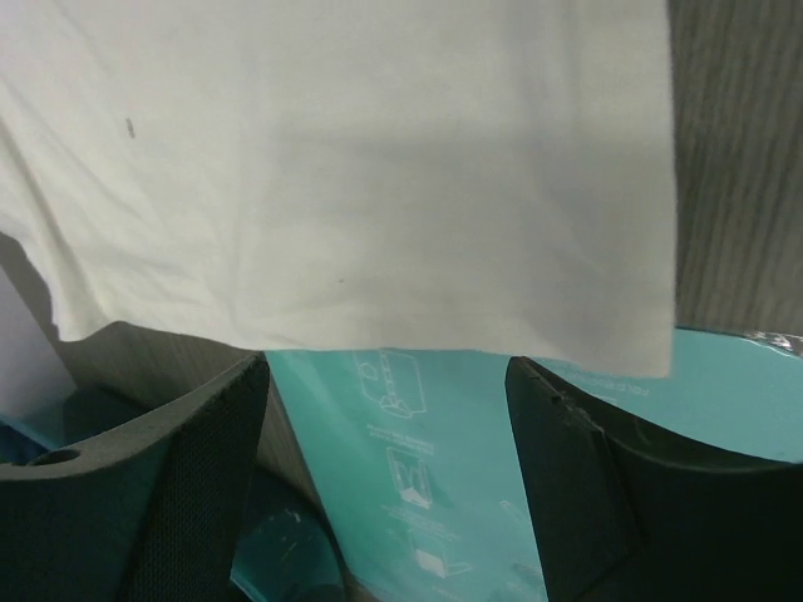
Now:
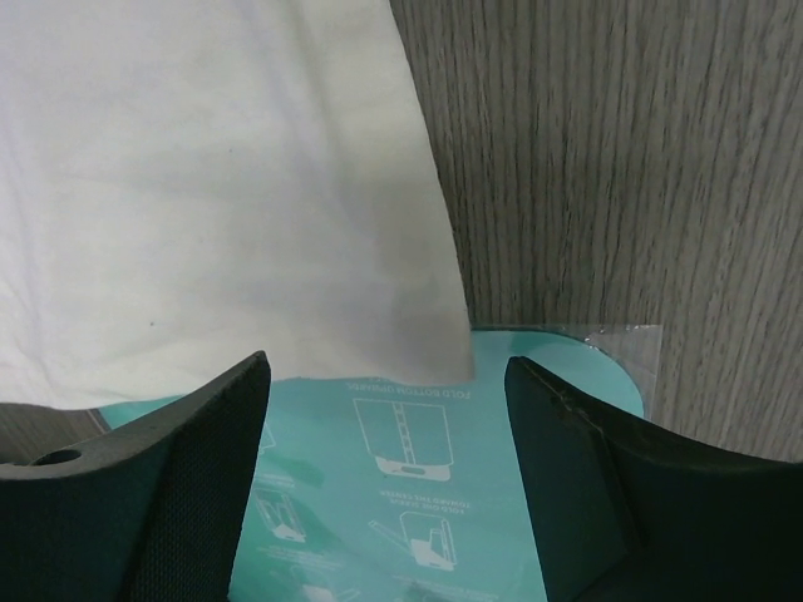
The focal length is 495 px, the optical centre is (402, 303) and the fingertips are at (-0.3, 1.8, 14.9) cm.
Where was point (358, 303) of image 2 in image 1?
[550, 282]
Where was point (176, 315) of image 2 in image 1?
[364, 275]
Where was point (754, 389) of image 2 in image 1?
out of view
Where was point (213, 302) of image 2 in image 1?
[403, 267]
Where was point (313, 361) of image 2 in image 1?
[487, 335]
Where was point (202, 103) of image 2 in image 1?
[442, 77]
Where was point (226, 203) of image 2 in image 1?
[439, 174]
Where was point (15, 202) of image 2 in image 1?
[243, 158]
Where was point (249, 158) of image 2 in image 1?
[475, 133]
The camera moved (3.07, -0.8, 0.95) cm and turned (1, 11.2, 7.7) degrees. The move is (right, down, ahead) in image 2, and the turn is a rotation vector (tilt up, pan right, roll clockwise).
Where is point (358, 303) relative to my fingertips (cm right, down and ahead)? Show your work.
Same point in image 1: (550, 282)
Lens distortion: small
Corrected for the turn = (550, 282) rotated by (-1, -11.2, -7.7) degrees = (446, 279)
Shift in x = 446 - 358 = 88 px
Pixels from centre = 446 - 402 = 44 px
Depth = (focal length × move right - pixels from centre × move ahead) / shift = (495 × 3.07 - 44 × 0.95) / 88 = (1519.65 - 41.8) / 88 = 1477.85 / 88 = 16.8 cm
Right of the camera = (x - centre x) × depth / focal length = (358 - 402) × 16.8 / 495 = -1.5 cm
Down from the camera = (y - centre y) × depth / focal length = (303 - 303) × 16.8 / 495 = 0.0 cm
Offset = (right, down, depth) - fingertips = (-1.5, 0.0, 16.8) - (-0.3, 1.8, 14.9) = (-1.2, -1.8, 1.9) cm
Between the fingers? no
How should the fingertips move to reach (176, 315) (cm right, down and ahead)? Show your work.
Same point in image 1: (364, 275)
Lens distortion: small
Corrected for the turn = (364, 275) rotated by (-1, -11.2, -7.7) degrees = (261, 295)
Shift in x = 261 - 176 = 85 px
Pixels from centre = 261 - 402 = -141 px
Depth = (focal length × move right - pixels from centre × move ahead) / shift = (495 × 3.07 - (-141) × 0.95) / 85 = (1519.65 - (-133.95)) / 85 = 1653.6 / 85 = 19.5 cm
Right of the camera = (x - centre x) × depth / focal length = (176 - 402) × 19.5 / 495 = -8.9 cm
Down from the camera = (y - centre y) × depth / focal length = (315 - 303) × 19.5 / 495 = 0.5 cm
Offset = (right, down, depth) - fingertips = (-8.9, 0.5, 19.5) - (-0.3, 1.8, 14.9) = (-8.6, -1.3, 4.6) cm
Between the fingers? no
